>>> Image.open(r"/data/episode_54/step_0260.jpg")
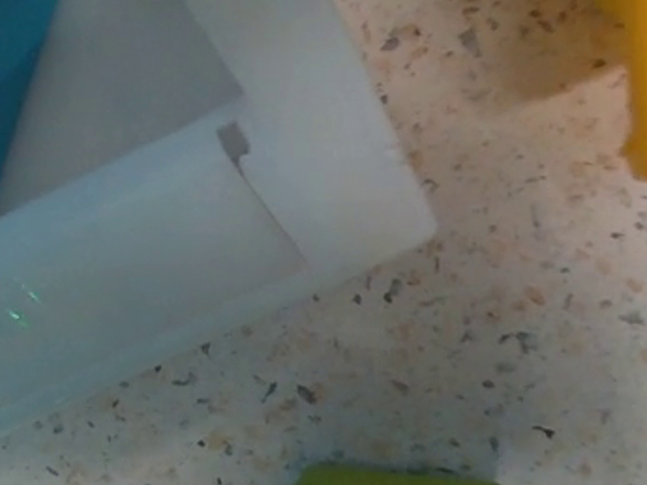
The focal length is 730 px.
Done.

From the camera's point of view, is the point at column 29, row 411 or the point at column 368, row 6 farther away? point at column 368, row 6
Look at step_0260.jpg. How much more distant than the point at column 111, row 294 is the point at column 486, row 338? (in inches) 1.2
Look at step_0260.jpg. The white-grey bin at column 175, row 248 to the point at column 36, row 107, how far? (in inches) 2.2
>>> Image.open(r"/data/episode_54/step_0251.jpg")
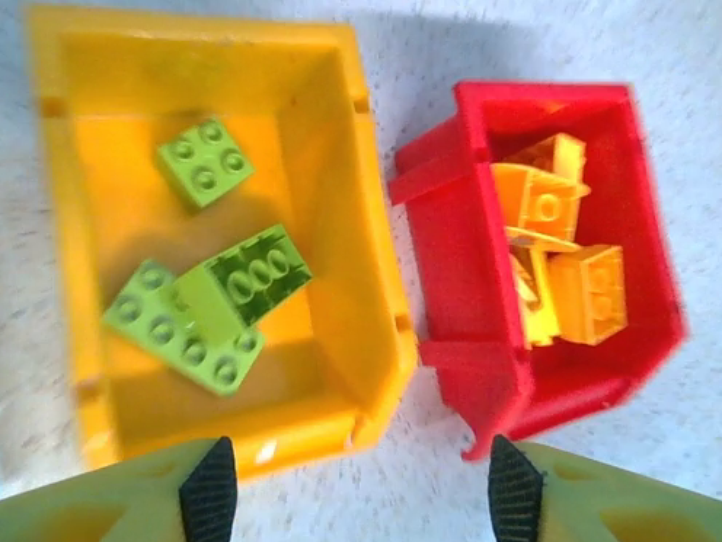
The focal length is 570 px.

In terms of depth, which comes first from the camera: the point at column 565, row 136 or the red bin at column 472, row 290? red bin at column 472, row 290
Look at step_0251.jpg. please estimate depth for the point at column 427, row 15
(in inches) 13.7
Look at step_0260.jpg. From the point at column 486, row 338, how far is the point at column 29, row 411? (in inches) 2.6
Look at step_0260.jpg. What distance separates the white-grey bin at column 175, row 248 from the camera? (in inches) 3.2
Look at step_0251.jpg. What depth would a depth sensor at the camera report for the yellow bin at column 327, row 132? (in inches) 9.5
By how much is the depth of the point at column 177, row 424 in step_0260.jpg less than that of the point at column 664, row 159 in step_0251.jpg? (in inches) 12.4
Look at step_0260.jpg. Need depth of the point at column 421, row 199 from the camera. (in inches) 3.2
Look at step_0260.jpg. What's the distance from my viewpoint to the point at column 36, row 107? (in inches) 4.9
